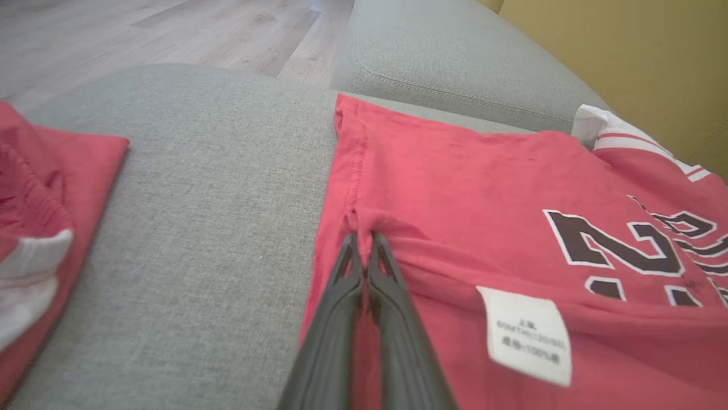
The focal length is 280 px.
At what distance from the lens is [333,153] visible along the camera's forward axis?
0.19 metres

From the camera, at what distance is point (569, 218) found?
0.581 ft

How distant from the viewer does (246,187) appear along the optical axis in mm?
154

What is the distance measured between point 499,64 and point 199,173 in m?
0.54

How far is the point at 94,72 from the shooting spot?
864 millimetres

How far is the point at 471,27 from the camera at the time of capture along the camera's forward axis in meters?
0.61

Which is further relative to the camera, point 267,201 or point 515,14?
point 515,14

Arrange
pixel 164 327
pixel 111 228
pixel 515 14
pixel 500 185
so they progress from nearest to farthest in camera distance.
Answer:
pixel 164 327 → pixel 111 228 → pixel 500 185 → pixel 515 14

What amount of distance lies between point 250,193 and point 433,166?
0.396ft

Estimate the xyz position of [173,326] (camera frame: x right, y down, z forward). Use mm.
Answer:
(-71, 41, 101)

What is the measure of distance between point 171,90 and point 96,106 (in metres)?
0.05

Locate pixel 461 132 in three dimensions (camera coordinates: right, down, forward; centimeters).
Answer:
(8.4, -7.2, 23.8)

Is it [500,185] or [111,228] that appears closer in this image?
[111,228]

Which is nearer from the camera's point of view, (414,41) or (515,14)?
(414,41)

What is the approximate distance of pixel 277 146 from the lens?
0.605 ft

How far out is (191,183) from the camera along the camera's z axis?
0.15 meters

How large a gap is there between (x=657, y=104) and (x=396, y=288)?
72.5cm

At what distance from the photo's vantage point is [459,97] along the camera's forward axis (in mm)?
436

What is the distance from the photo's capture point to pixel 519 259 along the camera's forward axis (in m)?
0.15

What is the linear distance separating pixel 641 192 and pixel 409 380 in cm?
27.2

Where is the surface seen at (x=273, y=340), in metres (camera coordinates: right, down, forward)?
(-0.034, 0.046, 0.104)

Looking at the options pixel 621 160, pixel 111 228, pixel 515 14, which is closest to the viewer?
pixel 111 228

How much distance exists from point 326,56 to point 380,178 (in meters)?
1.41
